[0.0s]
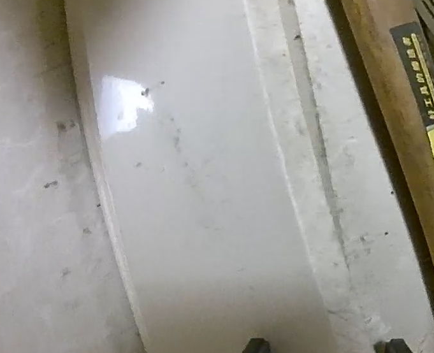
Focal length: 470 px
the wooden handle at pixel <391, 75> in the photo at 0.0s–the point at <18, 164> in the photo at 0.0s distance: 21 centimetres
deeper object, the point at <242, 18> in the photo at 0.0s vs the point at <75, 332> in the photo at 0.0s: The point at <75, 332> in the photo at 0.0s
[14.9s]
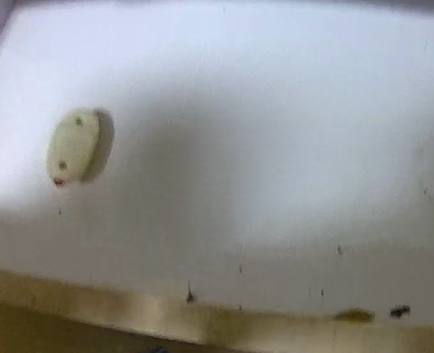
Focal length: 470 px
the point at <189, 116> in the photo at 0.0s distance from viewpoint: 17 centimetres
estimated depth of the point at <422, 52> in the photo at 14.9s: 28 centimetres
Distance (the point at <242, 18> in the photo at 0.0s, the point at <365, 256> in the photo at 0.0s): 9 centimetres
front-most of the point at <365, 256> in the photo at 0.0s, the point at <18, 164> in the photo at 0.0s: The point at <365, 256> in the photo at 0.0s
